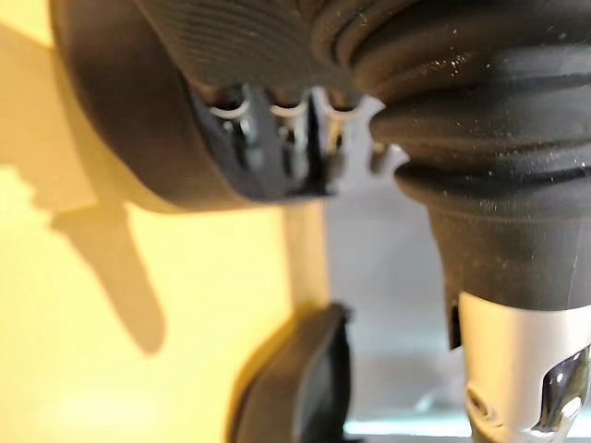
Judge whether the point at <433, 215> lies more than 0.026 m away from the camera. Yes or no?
yes
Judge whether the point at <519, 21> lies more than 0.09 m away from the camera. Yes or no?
no
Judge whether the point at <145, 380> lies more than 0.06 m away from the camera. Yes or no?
yes
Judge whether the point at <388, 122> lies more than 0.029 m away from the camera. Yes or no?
yes
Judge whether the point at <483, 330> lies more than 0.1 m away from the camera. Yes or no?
no
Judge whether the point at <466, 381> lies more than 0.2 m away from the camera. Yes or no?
no
